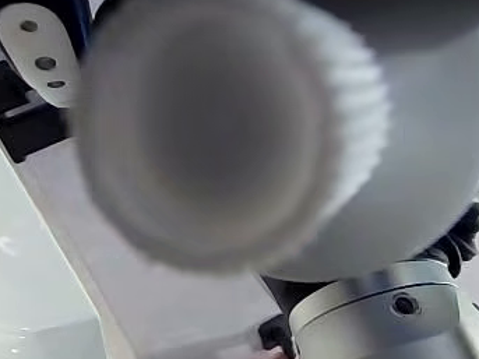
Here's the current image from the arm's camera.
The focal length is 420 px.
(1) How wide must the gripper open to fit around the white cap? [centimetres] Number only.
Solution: 4.8
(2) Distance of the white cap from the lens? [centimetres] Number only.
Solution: 6.6
